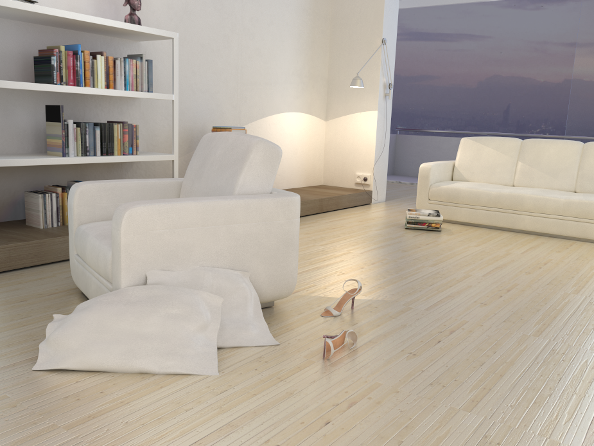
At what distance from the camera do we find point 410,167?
410 inches

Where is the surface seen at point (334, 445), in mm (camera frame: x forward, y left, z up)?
(1656, -109, -650)

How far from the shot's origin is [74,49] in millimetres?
3844

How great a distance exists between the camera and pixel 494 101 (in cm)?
1304

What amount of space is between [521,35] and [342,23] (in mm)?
7813

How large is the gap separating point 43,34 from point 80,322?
271cm

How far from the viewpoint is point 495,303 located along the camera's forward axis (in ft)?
10.1

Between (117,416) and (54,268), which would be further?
(54,268)

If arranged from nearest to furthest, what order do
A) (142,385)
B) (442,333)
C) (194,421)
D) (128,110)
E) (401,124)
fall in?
(194,421) < (142,385) < (442,333) < (128,110) < (401,124)

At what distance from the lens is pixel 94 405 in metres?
1.83

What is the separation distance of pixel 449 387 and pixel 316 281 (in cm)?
142

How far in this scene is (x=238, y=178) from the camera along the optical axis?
2.69 m

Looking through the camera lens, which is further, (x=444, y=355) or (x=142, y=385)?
(x=444, y=355)

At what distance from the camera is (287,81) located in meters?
6.30

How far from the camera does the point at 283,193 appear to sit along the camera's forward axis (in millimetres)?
2790

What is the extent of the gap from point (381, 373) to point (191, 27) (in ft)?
12.9

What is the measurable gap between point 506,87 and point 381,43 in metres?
7.66

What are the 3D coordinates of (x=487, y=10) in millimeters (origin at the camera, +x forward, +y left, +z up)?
(12675, -4219, 4709)

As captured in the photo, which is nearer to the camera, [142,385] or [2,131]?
[142,385]

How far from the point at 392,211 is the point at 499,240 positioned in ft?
5.10

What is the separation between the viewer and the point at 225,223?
251 cm

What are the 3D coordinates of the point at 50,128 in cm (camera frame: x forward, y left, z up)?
(388, 167, 64)

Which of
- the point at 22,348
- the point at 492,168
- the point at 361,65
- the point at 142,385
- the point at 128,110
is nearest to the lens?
the point at 142,385
